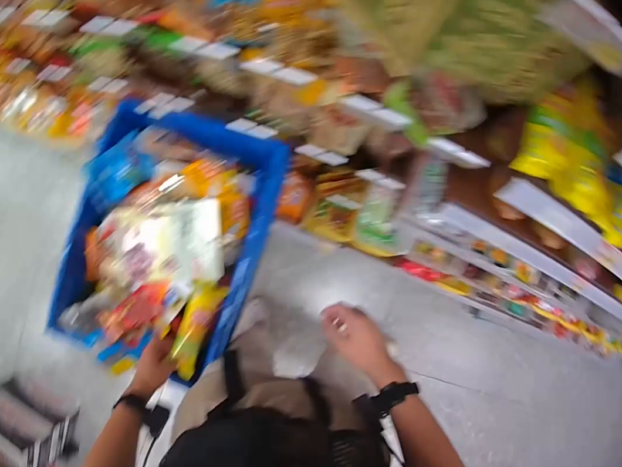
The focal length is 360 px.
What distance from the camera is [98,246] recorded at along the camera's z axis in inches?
29.65

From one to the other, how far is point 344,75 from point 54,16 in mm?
517

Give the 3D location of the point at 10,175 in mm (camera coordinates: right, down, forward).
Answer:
(-1473, -305, 1326)

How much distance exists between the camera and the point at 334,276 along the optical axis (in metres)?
1.603

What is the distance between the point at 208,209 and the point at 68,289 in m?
0.404

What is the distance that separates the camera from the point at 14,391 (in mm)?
1211

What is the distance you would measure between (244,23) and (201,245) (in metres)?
0.468

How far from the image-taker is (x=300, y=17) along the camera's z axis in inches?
21.07

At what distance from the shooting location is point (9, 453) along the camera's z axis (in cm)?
81.7

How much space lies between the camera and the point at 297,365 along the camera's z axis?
1474mm

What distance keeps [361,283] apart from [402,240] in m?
0.557

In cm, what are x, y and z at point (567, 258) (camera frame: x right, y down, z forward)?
(50.8, 4.4, 57.8)

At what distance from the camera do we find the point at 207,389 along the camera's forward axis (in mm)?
554

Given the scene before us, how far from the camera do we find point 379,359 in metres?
0.566

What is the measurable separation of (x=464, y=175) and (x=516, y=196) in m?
0.198

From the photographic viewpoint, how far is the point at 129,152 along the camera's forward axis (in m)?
0.762

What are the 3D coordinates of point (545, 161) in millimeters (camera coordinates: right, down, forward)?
(276, -83, 352)
